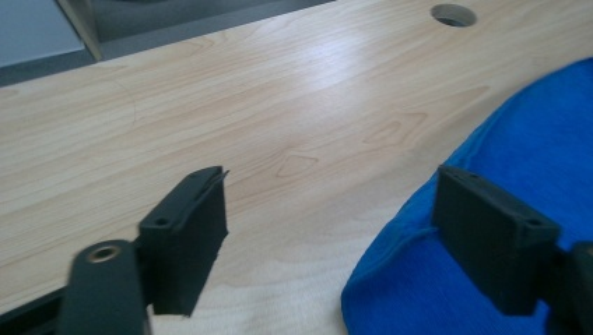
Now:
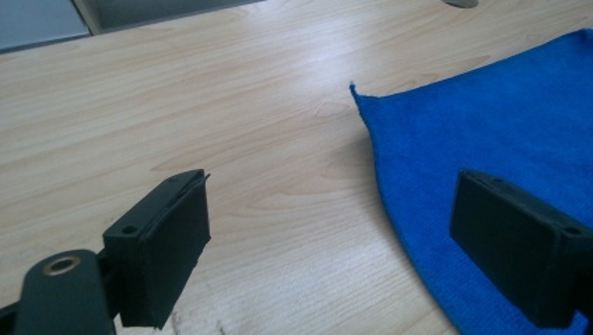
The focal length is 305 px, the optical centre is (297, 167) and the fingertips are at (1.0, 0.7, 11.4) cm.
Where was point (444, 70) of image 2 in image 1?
[434, 107]
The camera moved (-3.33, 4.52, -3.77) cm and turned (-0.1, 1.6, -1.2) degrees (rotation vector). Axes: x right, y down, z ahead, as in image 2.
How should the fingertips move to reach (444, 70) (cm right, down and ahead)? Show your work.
In image 1: (434, 107)
Lens distortion: small
With the camera's turn undone = (434, 107) rotated by (0.1, -1.6, 1.2) degrees = (425, 110)
Shift in y = 110 - 70 = 40 px
Pixels from centre = 110 - 167 = -57 px
Depth = (focal length * move down - pixels from centre * move ahead) / shift = (305 * 4.52 - (-57) * (-3.77)) / 40 = (1378.6 - 214.89) / 40 = 1163.71 / 40 = 29.1 cm
Right of the camera = (x - centre x) * depth / focal length = (444 - 297) * 29.1 / 305 = 14.0 cm
Down from the camera = (y - centre y) * depth / focal length = (70 - 167) * 29.1 / 305 = -9.3 cm
From the fingertips = (right, down, depth) - fingertips = (14.0, -9.3, 29.1) - (1.0, 0.7, 11.4) = (13.0, -10.0, 17.7) cm
If I closed now, would that point be between the fingertips? no
